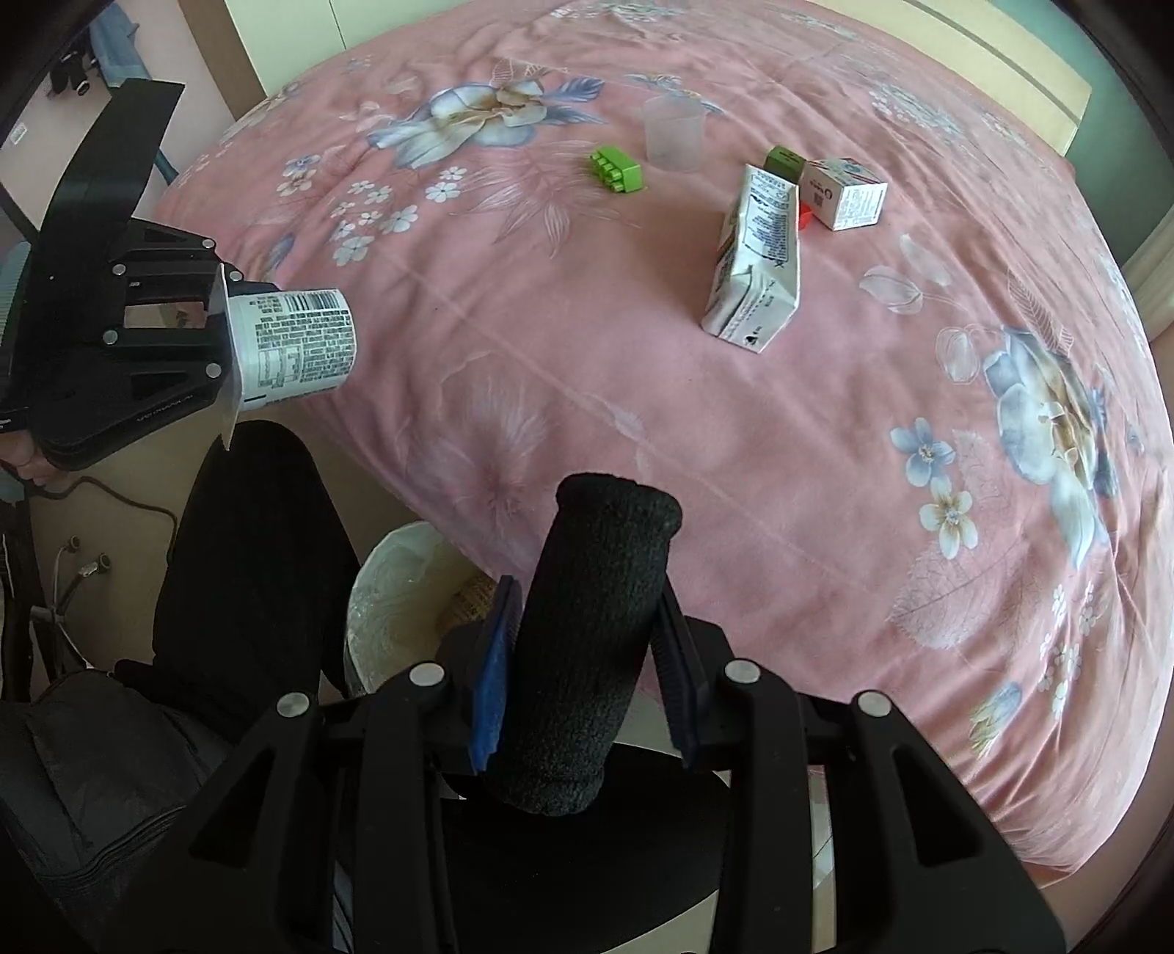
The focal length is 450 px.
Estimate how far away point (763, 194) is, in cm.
21.2
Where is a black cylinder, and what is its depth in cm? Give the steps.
Pixel: (596, 584)
Edges: (518, 630), (641, 663)
Span in the image = sqrt((641 - 518)^2 + (663 - 630)^2) = 127 px
Actual span ≈ 2.8 cm
Distance = focal length * actual span / span in the image = 450 * 2.8 / 127 = 9.9 cm
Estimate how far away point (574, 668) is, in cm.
9.0
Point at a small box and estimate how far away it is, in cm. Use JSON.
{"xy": [784, 164], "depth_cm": 26.4}
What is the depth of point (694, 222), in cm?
26.0
